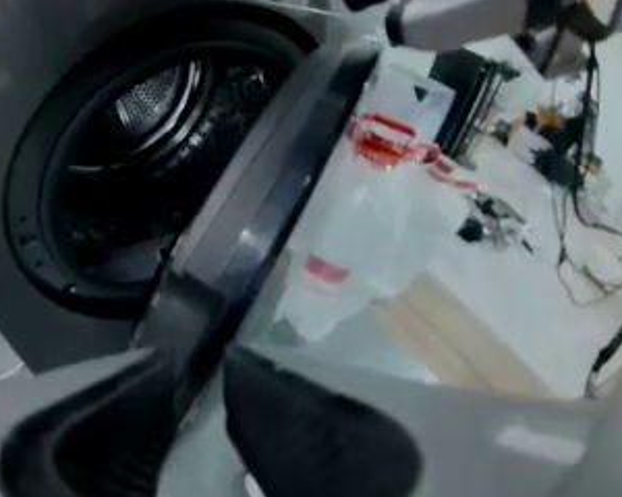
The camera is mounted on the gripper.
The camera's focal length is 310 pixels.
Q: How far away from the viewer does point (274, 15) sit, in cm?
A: approximately 25.0 cm
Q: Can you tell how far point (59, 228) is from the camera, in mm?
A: approximately 249 mm
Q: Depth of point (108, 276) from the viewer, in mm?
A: approximately 365 mm
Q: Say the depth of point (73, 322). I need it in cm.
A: approximately 34.6 cm
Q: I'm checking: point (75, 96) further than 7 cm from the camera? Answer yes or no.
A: yes
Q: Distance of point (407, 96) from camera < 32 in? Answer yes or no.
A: no
